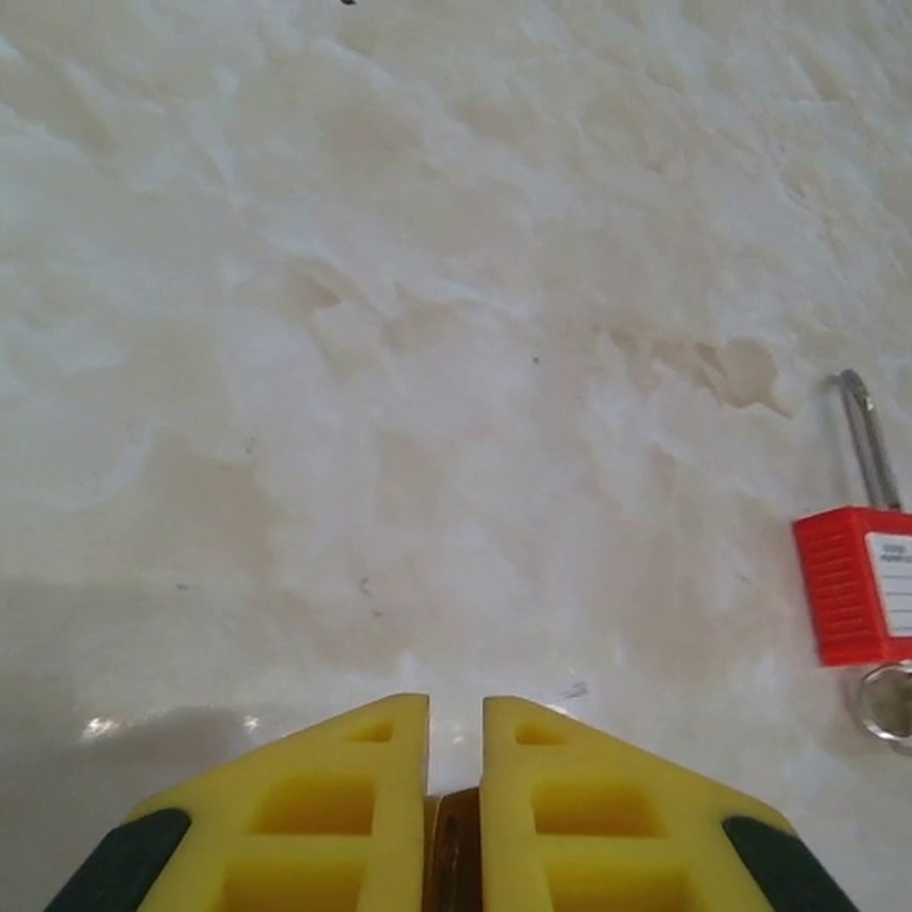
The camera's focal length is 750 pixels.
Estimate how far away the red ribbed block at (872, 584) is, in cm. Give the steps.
True span ≈ 4.4 cm
Opposite edges: (857, 509), (888, 661)
Span in the image = √((888 − 857)² + (661 − 509)²) = 155 px
Distance from the camera = focal length × true span ÷ span in the image = 750 × 4.4 ÷ 155 = 21.3 cm
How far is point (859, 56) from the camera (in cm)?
37.9
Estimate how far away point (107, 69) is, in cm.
16.0
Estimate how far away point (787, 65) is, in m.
0.33
